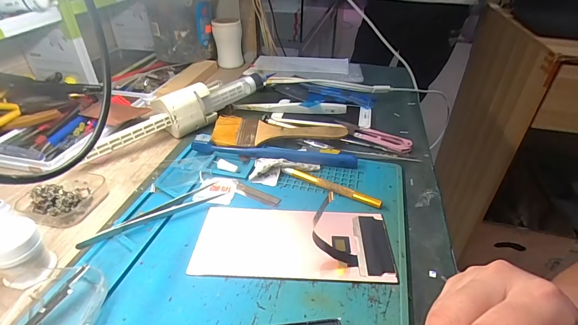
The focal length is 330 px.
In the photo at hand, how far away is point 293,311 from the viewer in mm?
226

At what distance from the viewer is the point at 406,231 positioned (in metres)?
0.284

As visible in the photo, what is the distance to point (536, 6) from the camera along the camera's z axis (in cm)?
79.4

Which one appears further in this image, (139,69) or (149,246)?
(139,69)

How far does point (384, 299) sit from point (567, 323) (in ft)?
0.341

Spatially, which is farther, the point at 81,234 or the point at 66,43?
the point at 66,43

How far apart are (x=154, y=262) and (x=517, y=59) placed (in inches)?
36.18

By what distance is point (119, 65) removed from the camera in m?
0.689

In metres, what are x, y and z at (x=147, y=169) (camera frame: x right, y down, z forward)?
(-0.157, 0.007, 0.360)

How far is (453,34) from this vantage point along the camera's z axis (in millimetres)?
1176

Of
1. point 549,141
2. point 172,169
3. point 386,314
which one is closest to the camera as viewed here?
point 386,314

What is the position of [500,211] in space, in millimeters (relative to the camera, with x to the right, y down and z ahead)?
(751, 176, 1153)

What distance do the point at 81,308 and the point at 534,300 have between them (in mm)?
269

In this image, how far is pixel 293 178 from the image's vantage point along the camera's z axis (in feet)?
1.121

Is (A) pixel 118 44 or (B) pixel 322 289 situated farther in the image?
(A) pixel 118 44

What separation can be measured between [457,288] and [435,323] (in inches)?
1.34

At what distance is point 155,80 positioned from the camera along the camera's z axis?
53.5 cm

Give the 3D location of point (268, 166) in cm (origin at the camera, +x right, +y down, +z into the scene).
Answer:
(-2.1, 0.4, 33.6)

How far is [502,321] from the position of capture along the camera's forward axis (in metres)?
0.152

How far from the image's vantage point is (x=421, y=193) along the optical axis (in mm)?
324

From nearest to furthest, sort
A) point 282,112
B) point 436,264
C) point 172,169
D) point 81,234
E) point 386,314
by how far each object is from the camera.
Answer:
1. point 386,314
2. point 436,264
3. point 81,234
4. point 172,169
5. point 282,112

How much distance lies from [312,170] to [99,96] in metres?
0.349

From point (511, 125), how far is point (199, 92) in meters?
0.733
